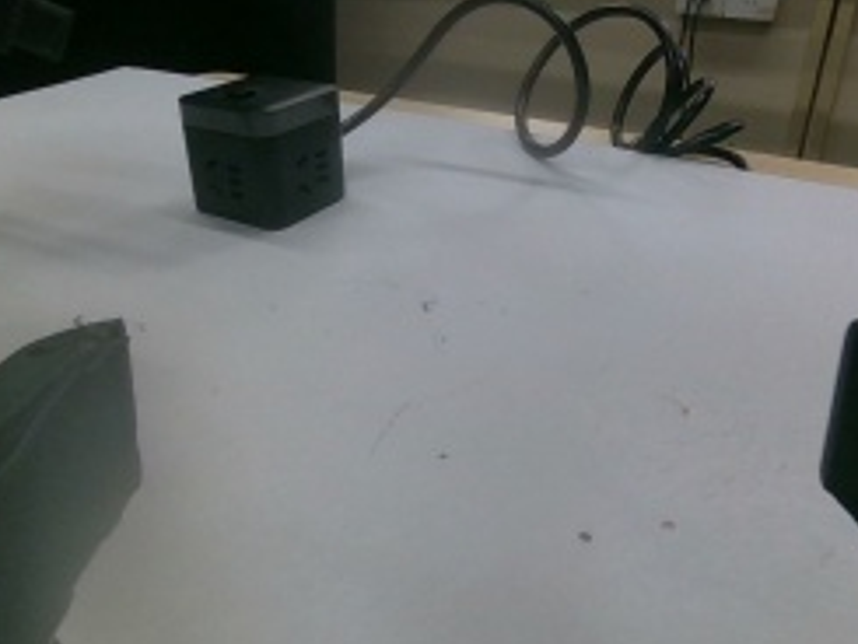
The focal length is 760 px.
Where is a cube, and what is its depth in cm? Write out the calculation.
Pixel: (260, 148)
Edges: (189, 158), (340, 149)
Size in the image = √((340 - 189)² + (158 - 149)²) = 151 px
True size ≈ 7.2 cm
Depth = focal length · true size / size in the image = 760 · 7.2 / 151 = 36.2 cm
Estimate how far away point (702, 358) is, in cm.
25.8
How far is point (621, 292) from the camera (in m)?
0.300
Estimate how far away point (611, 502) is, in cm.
20.1
